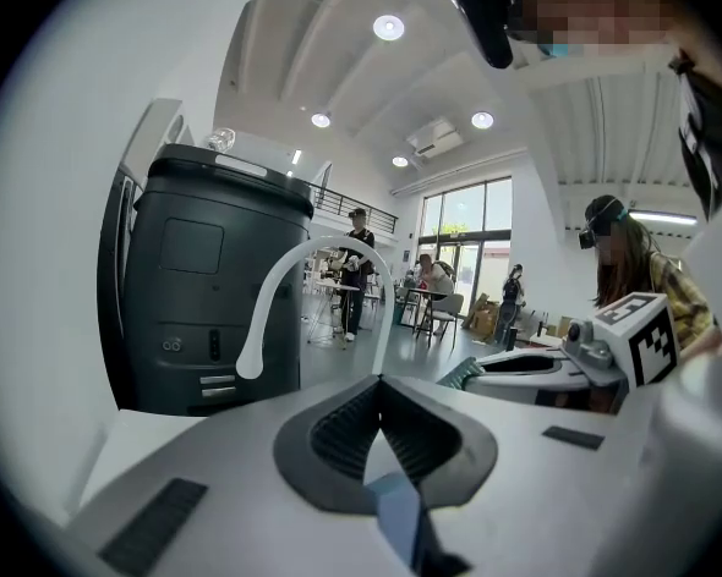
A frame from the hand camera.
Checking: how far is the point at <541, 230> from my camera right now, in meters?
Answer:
It's about 2.660m away.
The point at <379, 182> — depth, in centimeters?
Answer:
616.8cm, roughly.
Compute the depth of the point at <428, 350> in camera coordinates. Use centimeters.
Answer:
That's 226.3cm.
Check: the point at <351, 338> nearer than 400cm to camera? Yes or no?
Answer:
yes
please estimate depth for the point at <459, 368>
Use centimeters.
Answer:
Approximately 14.3cm.
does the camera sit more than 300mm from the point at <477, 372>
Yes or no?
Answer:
no
